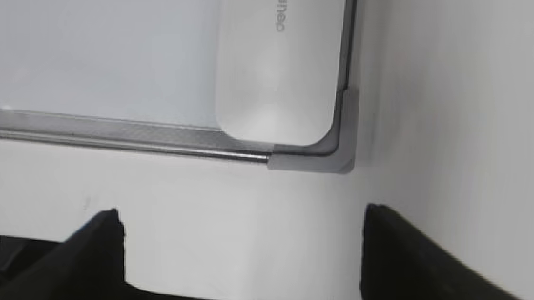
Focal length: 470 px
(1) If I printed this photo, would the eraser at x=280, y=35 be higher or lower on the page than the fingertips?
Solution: Higher
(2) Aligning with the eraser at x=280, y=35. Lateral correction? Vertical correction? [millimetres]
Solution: Right by 23 mm and up by 24 mm
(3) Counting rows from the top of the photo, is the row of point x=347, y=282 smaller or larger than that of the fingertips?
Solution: Larger
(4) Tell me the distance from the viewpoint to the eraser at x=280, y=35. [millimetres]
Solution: Approximately 235 mm
